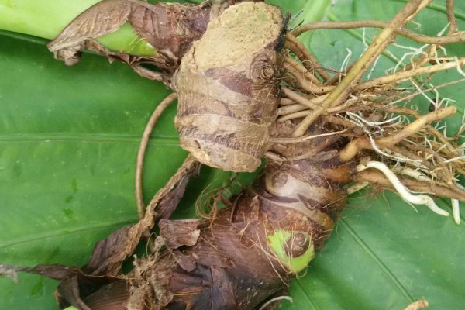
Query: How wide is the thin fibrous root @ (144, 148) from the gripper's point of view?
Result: 0.4 cm
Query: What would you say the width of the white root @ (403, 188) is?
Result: 0.5 cm
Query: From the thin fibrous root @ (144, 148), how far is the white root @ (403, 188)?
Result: 15.4 cm
